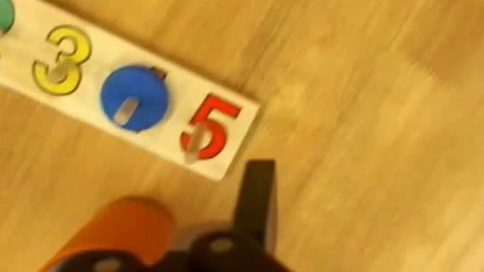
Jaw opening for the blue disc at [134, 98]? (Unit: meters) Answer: about 0.04 m
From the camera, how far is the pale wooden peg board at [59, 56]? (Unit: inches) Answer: about 14 in
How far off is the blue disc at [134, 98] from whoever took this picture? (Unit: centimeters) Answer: about 37 cm
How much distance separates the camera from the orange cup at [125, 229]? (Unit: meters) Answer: about 0.36 m
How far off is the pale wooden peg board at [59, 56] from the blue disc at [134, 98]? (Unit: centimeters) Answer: about 5 cm
